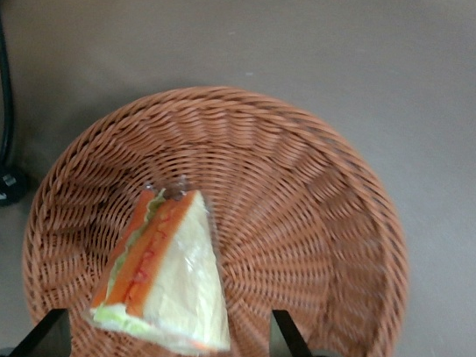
1. Shift the hand to face the basket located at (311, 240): how much over and up or down? Use a full sentence.
To face the basket head-on, the hand should translate 4.2in to the right and 0.1in up.
2. how far ahead of the gripper tips is the sandwich along its axis
Use a full sentence.
The axial distance from the jaws to the sandwich is 1.0in.
3. Estimate how far the sandwich sits to the left or right of the gripper tips. Use a full sentence.
To be in line with the sandwich, the fingertips should slide 0.4in to the left.
4. After going 9in forward, am I still short of the basket?
nope
